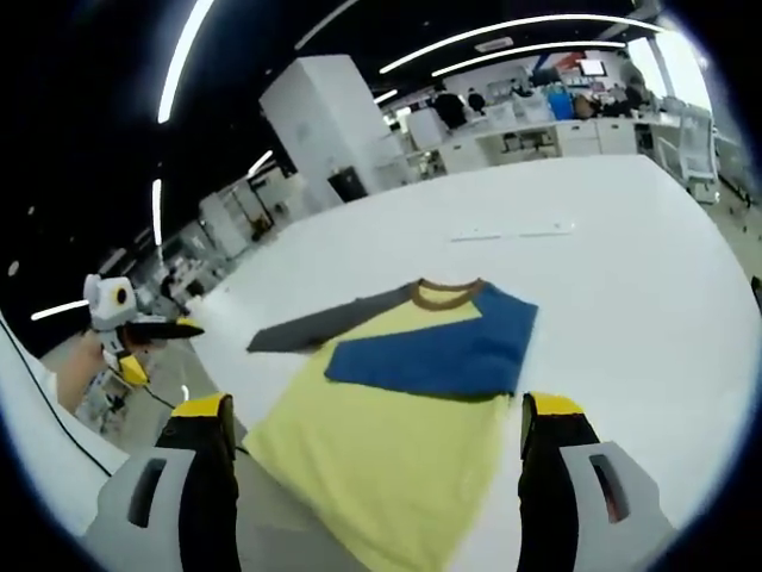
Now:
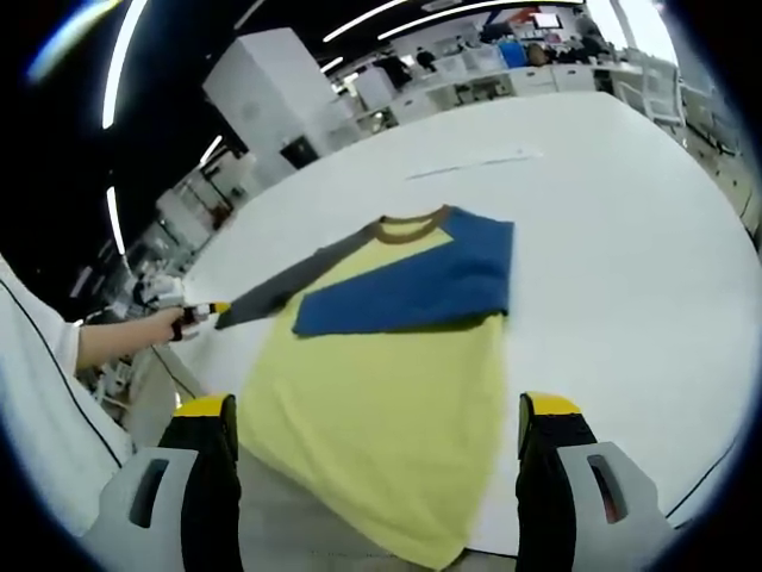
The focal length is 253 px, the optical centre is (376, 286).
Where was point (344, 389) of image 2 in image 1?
[364, 435]
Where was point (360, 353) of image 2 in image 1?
[382, 407]
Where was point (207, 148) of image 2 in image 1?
[257, 160]
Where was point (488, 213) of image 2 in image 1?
[517, 292]
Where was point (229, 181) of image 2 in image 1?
[273, 196]
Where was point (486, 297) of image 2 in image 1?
[499, 378]
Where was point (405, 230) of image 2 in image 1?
[440, 297]
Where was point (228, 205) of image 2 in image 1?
[269, 219]
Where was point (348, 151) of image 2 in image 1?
[394, 194]
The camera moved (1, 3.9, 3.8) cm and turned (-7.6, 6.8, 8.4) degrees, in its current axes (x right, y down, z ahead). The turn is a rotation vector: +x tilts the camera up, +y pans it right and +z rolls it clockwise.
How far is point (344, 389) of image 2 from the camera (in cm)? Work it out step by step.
Same point in image 1: (364, 435)
Lens distortion: too large to triangulate
Depth ~ 26.2 cm
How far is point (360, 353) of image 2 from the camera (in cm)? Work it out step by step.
Same point in image 1: (382, 407)
Lens distortion: too large to triangulate
Depth ~ 28.5 cm
